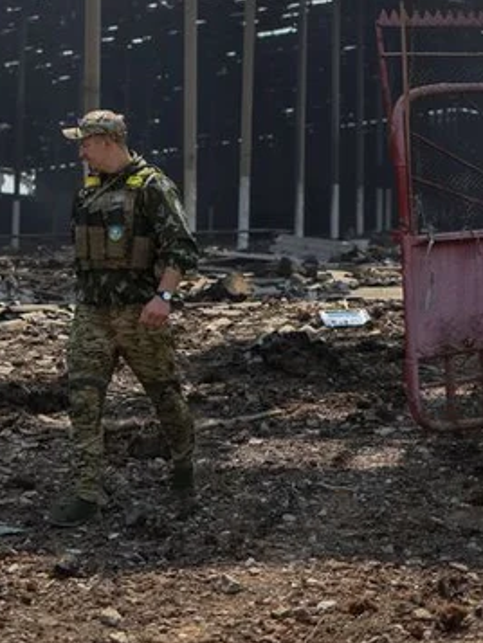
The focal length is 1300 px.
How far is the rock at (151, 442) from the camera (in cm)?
702.3
